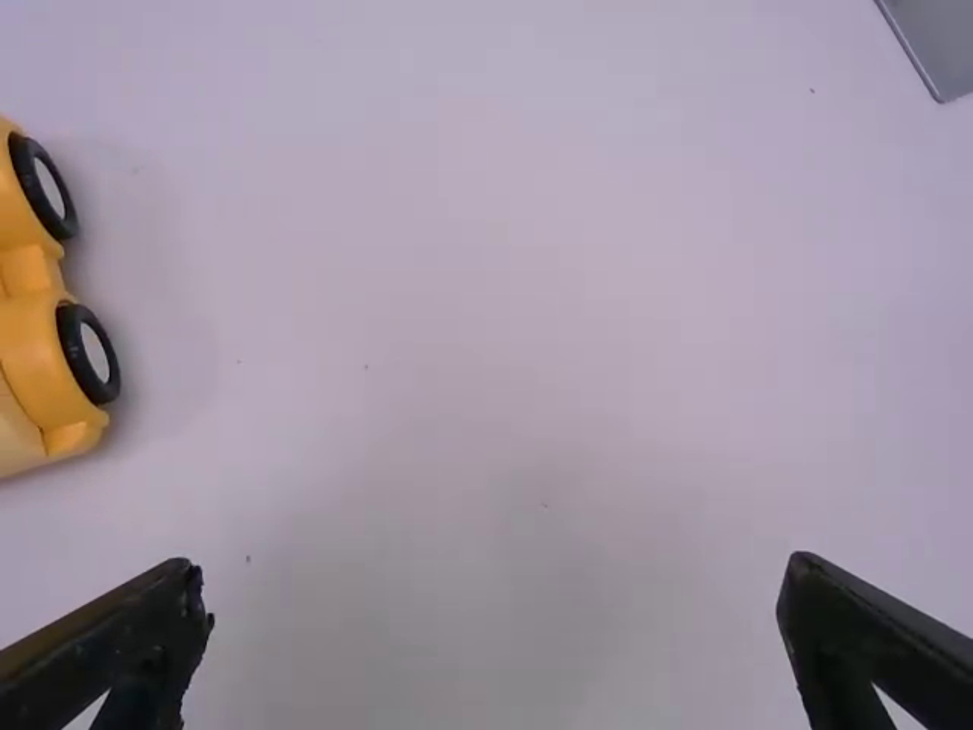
With a reach of 10 inches from the fingertips, would the gripper be able to touch the dark-rimmed wheel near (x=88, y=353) without moving the arm?
Answer: Yes
Is the gripper's fingertip position short of the yellow car after moving 0.9 inches forward?
Answer: Yes
The gripper should line up with the yellow car; which way should it move sideways?
Answer: Left
